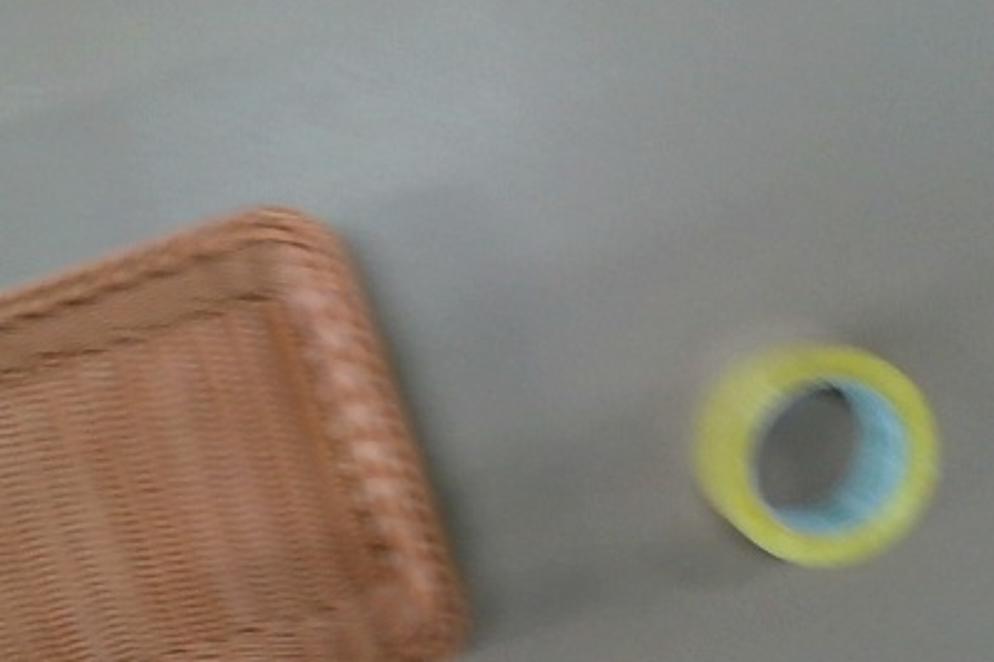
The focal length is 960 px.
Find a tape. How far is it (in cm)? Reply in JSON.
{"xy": [881, 494], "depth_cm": 50.0}
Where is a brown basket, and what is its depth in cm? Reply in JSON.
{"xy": [87, 524], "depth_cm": 51.3}
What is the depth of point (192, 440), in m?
0.505
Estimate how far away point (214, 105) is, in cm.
48.5
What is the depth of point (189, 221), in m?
0.494
